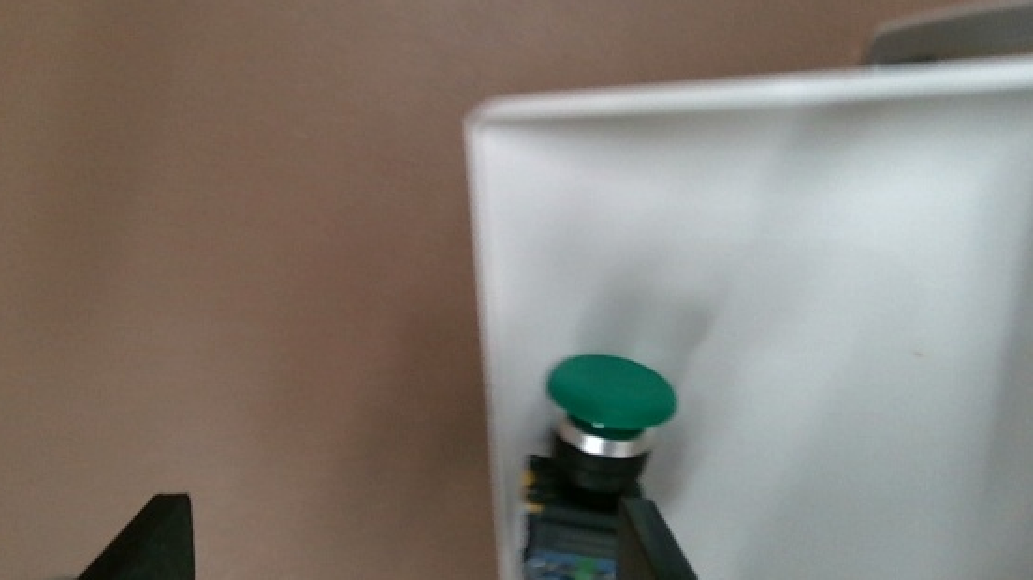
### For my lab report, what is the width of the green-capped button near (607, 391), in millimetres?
around 35 millimetres

